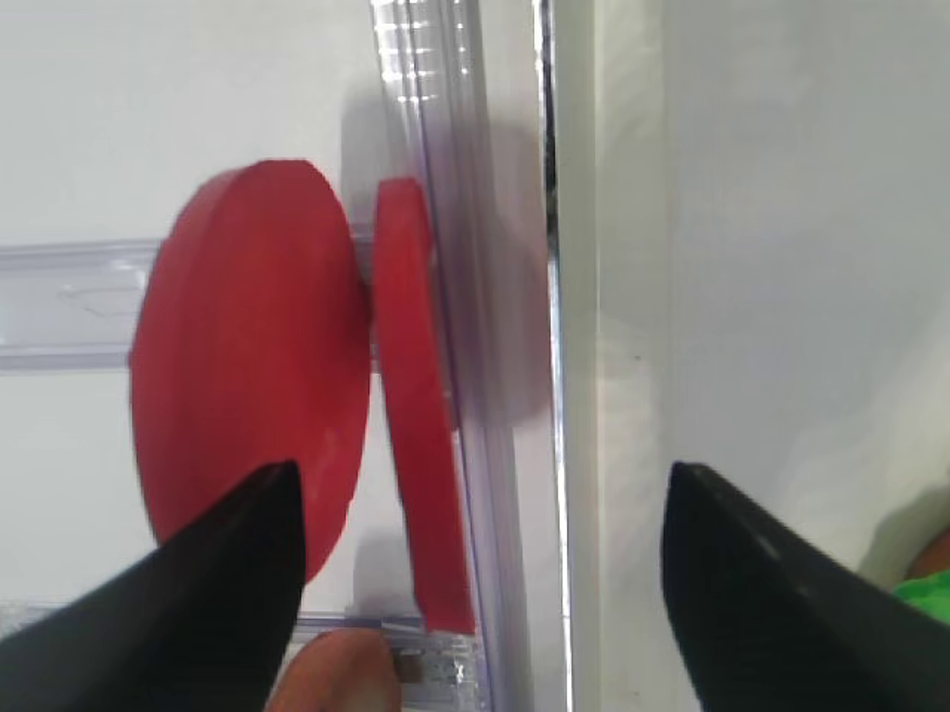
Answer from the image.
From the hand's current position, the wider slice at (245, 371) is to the left.
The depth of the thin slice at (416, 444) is 105 mm.
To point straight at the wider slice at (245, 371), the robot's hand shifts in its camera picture up.
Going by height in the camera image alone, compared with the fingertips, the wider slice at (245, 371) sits higher.
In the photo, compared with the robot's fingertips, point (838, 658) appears lower.
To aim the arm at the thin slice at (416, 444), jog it 10 mm left and 16 mm up.
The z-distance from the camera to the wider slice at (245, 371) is 112 mm.
